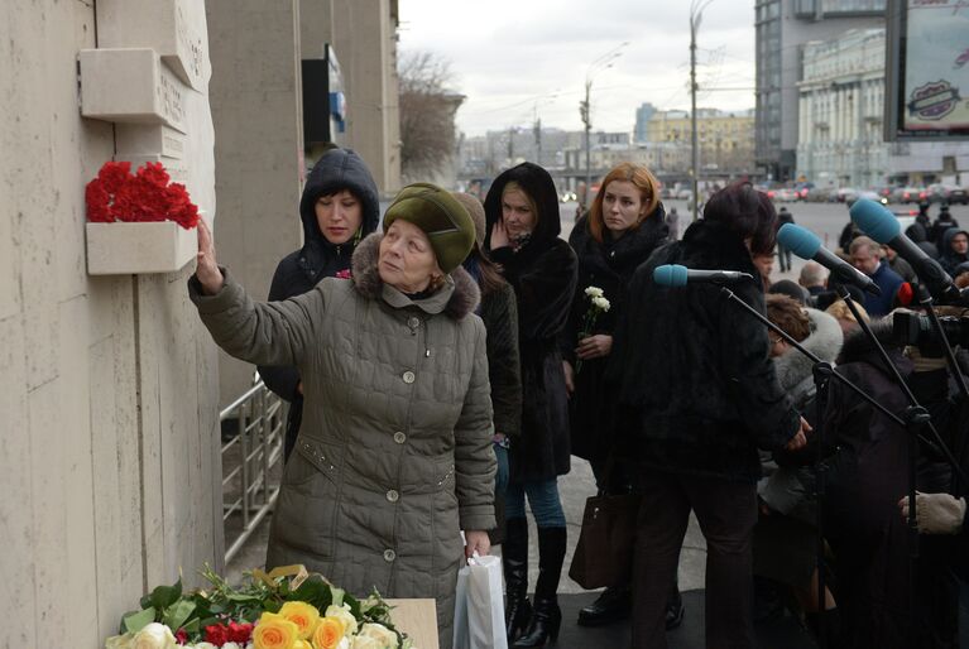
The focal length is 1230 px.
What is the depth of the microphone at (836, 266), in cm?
343.9
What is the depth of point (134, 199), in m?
2.441
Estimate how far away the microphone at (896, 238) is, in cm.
327.1
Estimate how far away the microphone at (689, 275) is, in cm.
391.6
